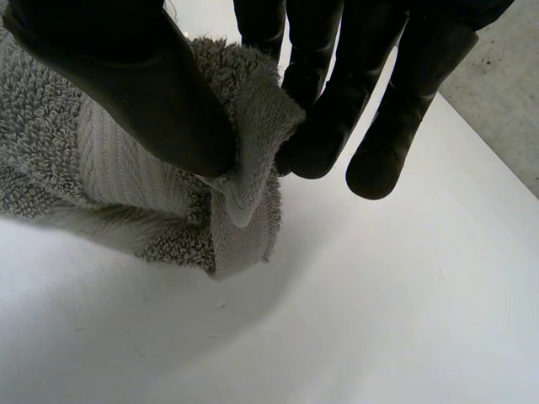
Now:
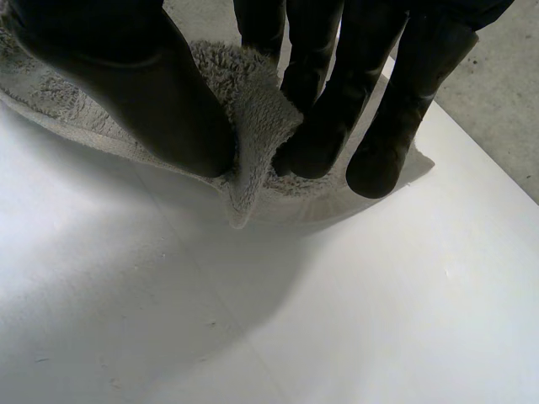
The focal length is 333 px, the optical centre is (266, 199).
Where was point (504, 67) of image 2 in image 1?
[518, 69]
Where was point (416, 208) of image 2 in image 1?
[418, 207]
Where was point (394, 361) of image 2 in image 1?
[386, 348]
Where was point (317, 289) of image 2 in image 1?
[318, 281]
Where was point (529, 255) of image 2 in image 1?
[530, 256]
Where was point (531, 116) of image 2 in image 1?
out of view
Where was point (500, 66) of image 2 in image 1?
[514, 67]
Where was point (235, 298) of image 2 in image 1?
[243, 285]
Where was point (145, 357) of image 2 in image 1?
[164, 331]
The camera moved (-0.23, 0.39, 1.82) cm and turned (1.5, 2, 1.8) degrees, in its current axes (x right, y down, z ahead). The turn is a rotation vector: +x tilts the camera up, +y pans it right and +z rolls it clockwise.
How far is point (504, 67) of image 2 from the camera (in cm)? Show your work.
Same point in image 1: (518, 69)
Lens distortion: small
Corrected for the turn = (518, 69) rotated by (-1.5, -2, -1.8) degrees = (494, 75)
Shift in x = 494 - 504 = -10 px
Pixels from centre = 494 - 266 = 228 px
Depth = (focal length * move right - pixels from centre * move ahead) / shift = (333 * (-0.23) - 228 * 1.82) / (-10) = (-76.59 - 414.96) / (-10) = -491.55 / (-10) = 49.2 cm
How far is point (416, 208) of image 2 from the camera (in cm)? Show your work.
Same point in image 1: (418, 207)
Lens distortion: small
Corrected for the turn = (418, 207) rotated by (-1.5, -2, -1.8) degrees = (405, 211)
Shift in x = 405 - 416 = -11 px
Pixels from centre = 405 - 266 = 139 px
Depth = (focal length * move right - pixels from centre * move ahead) / shift = (333 * (-0.23) - 139 * 1.82) / (-11) = (-76.59 - 252.98) / (-11) = -329.57 / (-11) = 30.0 cm
